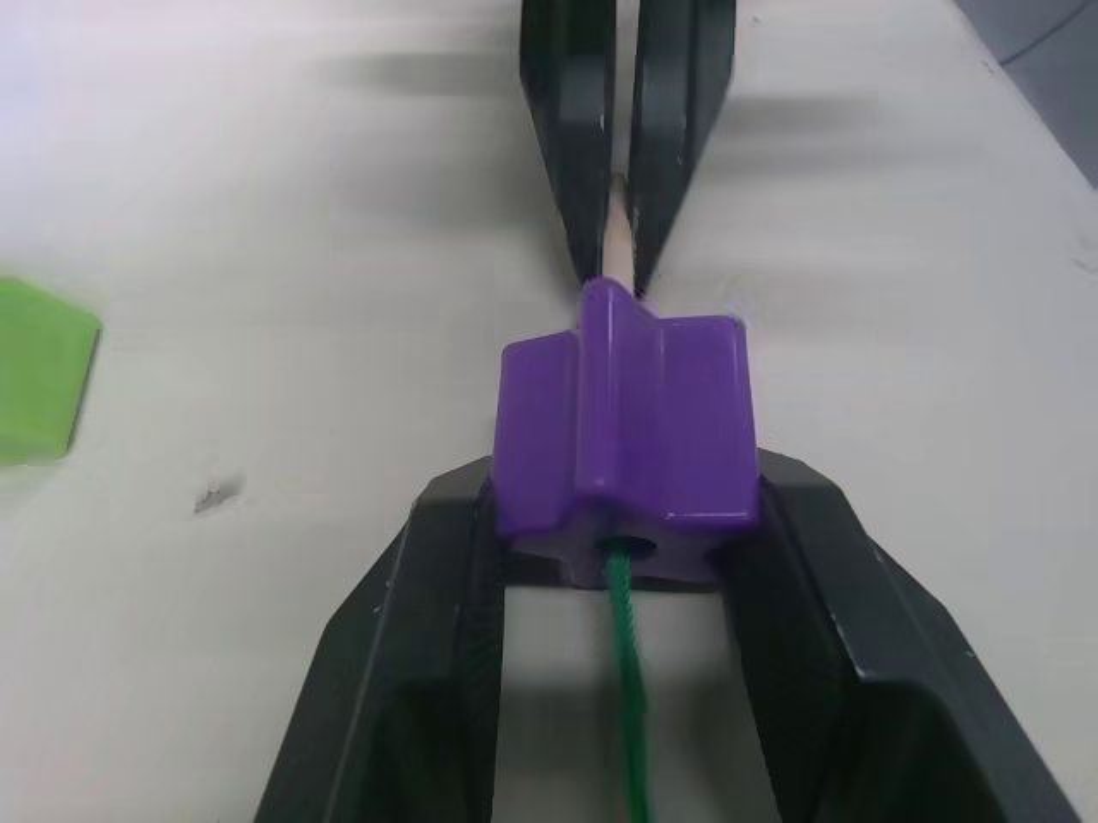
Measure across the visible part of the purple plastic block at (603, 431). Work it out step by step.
Actual size ≈ 3.0 cm
Edge pixels: (496, 437), (751, 425)
Size in pixels = sqrt((751 - 496)^2 + (437 - 425)^2) = 255 px
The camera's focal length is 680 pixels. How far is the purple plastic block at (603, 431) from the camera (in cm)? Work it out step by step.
Distance = focal length * actual size / size in pixels = 680 * 3.0 / 255 = 8.0 cm
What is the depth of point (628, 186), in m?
0.11
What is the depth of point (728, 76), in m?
0.11
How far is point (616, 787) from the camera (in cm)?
7.7
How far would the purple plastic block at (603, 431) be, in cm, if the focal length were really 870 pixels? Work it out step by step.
Distance = focal length * actual size / size in pixels = 870 * 3.0 / 255 = 10.2 cm
